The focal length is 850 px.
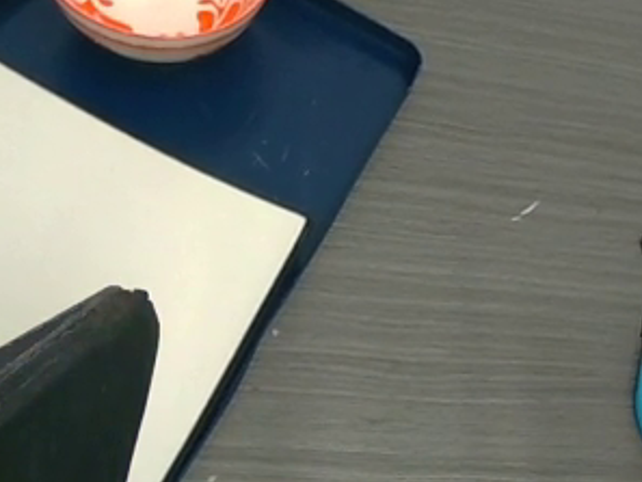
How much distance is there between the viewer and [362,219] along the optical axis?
441 mm

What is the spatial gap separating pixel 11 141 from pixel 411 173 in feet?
0.65

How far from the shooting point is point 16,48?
446mm

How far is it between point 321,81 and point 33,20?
0.15m

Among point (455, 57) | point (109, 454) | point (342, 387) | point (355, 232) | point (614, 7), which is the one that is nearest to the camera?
point (109, 454)

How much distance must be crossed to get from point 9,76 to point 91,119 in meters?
0.04

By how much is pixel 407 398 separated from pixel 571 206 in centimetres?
15.4

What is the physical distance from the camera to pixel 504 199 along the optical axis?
0.46m

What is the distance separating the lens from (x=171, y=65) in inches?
18.09

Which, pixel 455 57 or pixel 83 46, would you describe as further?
pixel 455 57

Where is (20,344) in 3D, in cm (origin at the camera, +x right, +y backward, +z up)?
(-4.0, -12.0, -1.4)

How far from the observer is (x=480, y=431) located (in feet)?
1.31

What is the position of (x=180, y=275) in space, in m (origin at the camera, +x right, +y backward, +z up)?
(-0.061, -0.389, -0.015)

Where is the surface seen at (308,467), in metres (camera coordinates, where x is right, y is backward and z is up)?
(-0.005, -0.378, -0.099)

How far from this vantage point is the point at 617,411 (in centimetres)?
41.6

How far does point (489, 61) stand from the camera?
0.51 metres

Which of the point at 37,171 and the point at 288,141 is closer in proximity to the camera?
the point at 37,171

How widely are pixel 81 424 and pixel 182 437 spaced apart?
243 millimetres

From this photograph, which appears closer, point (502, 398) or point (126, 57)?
point (502, 398)

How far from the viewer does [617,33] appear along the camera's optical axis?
543mm

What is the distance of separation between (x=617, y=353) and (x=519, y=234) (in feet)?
0.27

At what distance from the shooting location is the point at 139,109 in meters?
0.44

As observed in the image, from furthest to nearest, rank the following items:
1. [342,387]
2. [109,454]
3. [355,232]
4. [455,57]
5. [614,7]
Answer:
[614,7]
[455,57]
[355,232]
[342,387]
[109,454]
